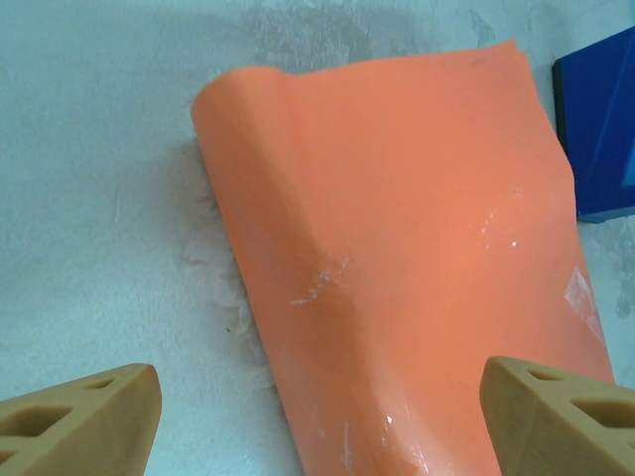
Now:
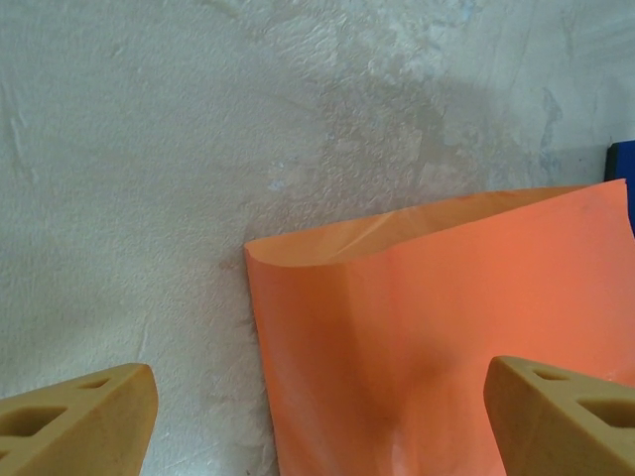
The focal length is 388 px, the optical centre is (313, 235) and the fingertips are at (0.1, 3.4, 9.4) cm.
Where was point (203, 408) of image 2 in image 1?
[178, 268]
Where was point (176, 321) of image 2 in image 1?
[144, 194]
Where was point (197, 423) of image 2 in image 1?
[174, 281]
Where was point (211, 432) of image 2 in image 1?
[188, 291]
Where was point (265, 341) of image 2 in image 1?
[226, 212]
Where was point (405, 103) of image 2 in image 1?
[327, 22]
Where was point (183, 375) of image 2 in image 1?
[156, 238]
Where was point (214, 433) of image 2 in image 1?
[191, 292]
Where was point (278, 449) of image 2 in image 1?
[254, 314]
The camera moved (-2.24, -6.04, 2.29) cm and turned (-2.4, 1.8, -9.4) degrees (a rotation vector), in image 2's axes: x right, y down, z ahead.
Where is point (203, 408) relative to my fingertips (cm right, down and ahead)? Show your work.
Same point in image 1: (178, 268)
Lens distortion: small
With the camera's turn undone = (178, 268) rotated by (2.4, -1.8, 9.4) degrees = (162, 228)
Disparity in y = 228 − 408 = -180 px
Pixels from centre = 228 − 235 = -7 px
Depth = (focal length × move down − pixels from centre × move ahead) / disparity = (388 × (-6.04) − (-7) × 2.29) / (-180) = (-2343.52 − (-16.03)) / (-180) = -2327.49 / (-180) = 12.9 cm
Right of the camera = (x − centre x) × depth / focal length = (203 − 313) × 12.9 / 388 = -3.7 cm
Down from the camera = (y − centre y) × depth / focal length = (408 − 235) × 12.9 / 388 = 5.8 cm
From the fingertips = (right, down, depth) − fingertips = (-3.7, 5.8, 12.9) − (0.1, 3.4, 9.4) = (-3.8, 2.4, 3.5) cm
Between the fingers? no
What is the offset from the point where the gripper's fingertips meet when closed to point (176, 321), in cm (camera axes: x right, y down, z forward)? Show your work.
Same point in image 1: (144, 194)
Lens distortion: small
With the camera's turn undone = (144, 194) rotated by (2.4, -1.8, 9.4) degrees = (139, 148)
Disparity in y = 148 − 321 = -173 px
Pixels from centre = 148 − 235 = -87 px
Depth = (focal length × move down − pixels from centre × move ahead) / disparity = (388 × (-6.04) − (-87) × 2.29) / (-173) = (-2343.52 − (-199.23)) / (-173) = -2144.29 / (-173) = 12.4 cm
Right of the camera = (x − centre x) × depth / focal length = (176 − 313) × 12.4 / 388 = -4.4 cm
Down from the camera = (y − centre y) × depth / focal length = (321 − 235) × 12.4 / 388 = 2.7 cm
From the fingertips = (right, down, depth) − fingertips = (-4.4, 2.7, 12.4) − (0.1, 3.4, 9.4) = (-4.5, -0.7, 3.0) cm
Between the fingers? no
